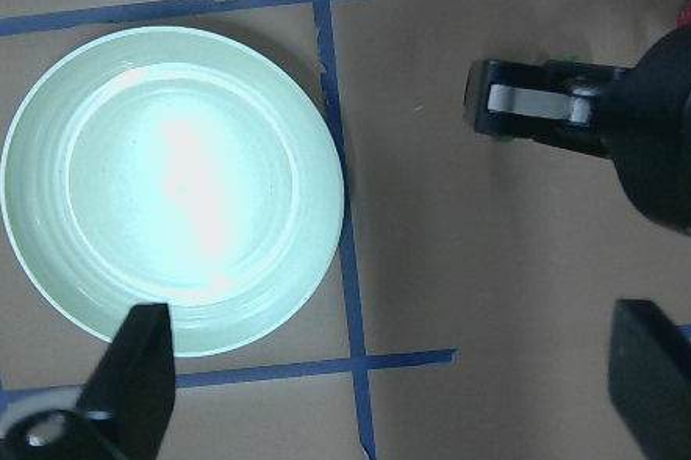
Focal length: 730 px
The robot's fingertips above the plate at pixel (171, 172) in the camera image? No.
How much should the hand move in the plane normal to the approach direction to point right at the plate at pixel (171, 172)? 11.7 centimetres to the left, then 3.6 centimetres down.
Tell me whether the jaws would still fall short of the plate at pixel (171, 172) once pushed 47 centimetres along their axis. No.
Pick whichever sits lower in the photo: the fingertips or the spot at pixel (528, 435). The spot at pixel (528, 435).
